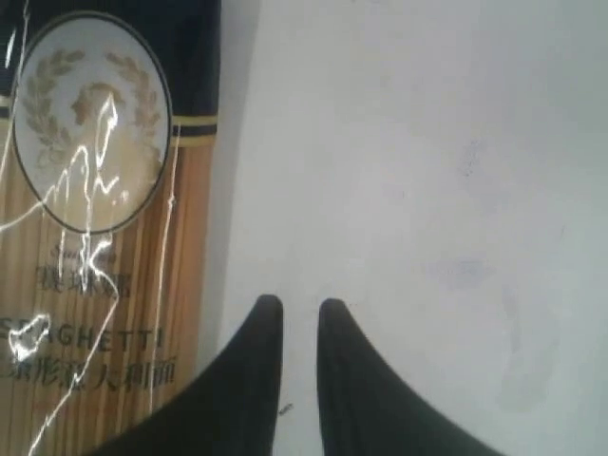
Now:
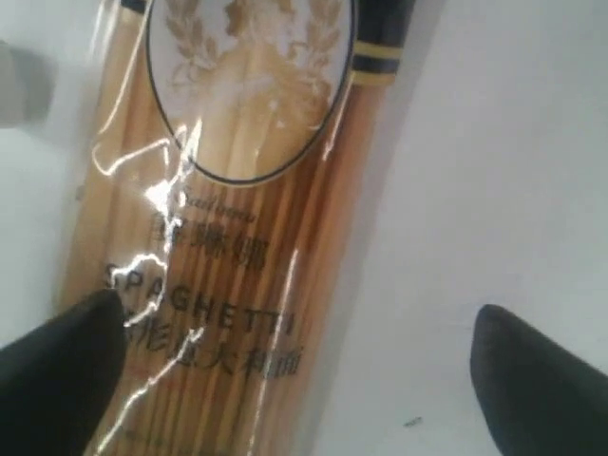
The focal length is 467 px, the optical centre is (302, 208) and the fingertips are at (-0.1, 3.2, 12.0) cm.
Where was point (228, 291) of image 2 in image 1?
[103, 321]
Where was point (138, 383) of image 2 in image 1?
[41, 415]
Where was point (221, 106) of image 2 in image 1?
[78, 176]
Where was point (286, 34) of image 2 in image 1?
[121, 118]
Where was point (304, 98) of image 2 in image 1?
[141, 161]
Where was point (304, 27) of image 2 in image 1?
[133, 111]
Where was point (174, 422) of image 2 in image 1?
[75, 441]
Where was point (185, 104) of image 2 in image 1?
[50, 179]
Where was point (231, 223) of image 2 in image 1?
[98, 265]
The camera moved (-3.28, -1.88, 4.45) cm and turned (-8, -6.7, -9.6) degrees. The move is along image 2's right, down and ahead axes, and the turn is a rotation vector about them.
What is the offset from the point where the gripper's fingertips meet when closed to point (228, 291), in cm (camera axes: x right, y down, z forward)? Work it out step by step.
Match in image 1: (103, 321)
Lens distortion: small
With the camera's turn undone = (103, 321) rotated by (8, 6.7, 9.6) degrees = (158, 223)
Shift in x = 158 - 228 = -70 px
Pixels from centre = 158 - 302 = -144 px
Depth = (focal length * move right - pixels from centre * move ahead) / shift = (467 * (-3.28) - (-144) * 4.45) / (-70) = (-1531.76 - (-640.8)) / (-70) = -890.96 / (-70) = 12.7 cm
Right of the camera = (x - centre x) * depth / focal length = (228 - 302) * 12.7 / 467 = -2.0 cm
Down from the camera = (y - centre y) * depth / focal length = (291 - 208) * 12.7 / 467 = 2.3 cm
From the fingertips = (right, down, depth) - fingertips = (-2.0, 2.3, 12.7) - (-0.1, 3.2, 12.0) = (-1.9, -0.9, 0.7) cm
Would closing now pinch that exact spot? maybe
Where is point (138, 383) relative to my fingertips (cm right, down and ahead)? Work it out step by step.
Match in image 1: (41, 415)
Lens distortion: small
With the camera's turn undone = (41, 415) rotated by (8, 6.7, 9.6) degrees = (95, 295)
Shift in y = 295 - 383 = -88 px
Pixels from centre = 295 - 208 = 87 px
Depth = (focal length * move down - pixels from centre * move ahead) / shift = (467 * (-1.88) - 87 * 4.45) / (-88) = (-877.96 - 387.15) / (-88) = -1265.11 / (-88) = 14.4 cm
Right of the camera = (x - centre x) * depth / focal length = (138 - 302) * 14.4 / 467 = -5.1 cm
Down from the camera = (y - centre y) * depth / focal length = (383 - 208) * 14.4 / 467 = 5.4 cm
From the fingertips = (right, down, depth) - fingertips = (-5.1, 5.4, 14.4) - (-0.1, 3.2, 12.0) = (-5.0, 2.2, 2.4) cm
Would closing now pinch that exact spot? no
